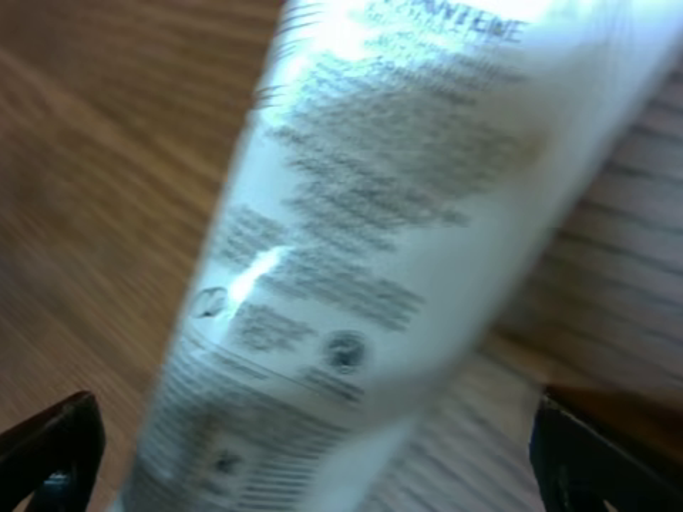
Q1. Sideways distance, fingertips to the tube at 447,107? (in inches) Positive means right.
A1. 0.9

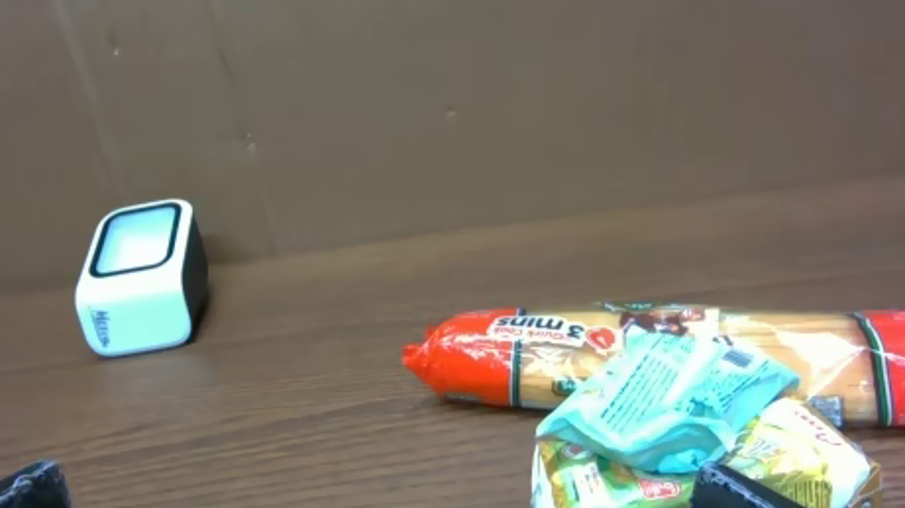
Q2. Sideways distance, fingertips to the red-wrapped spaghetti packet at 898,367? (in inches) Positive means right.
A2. 9.8

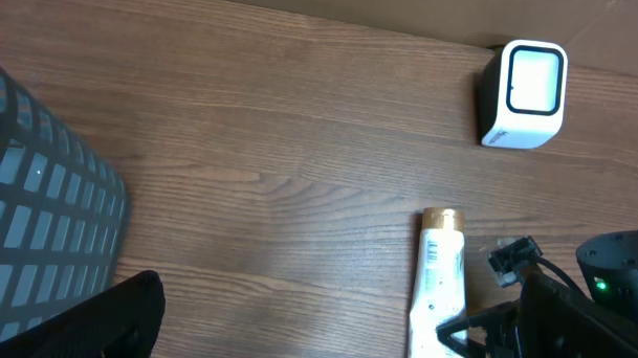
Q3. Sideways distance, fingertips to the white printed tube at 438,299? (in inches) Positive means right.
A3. 4.5

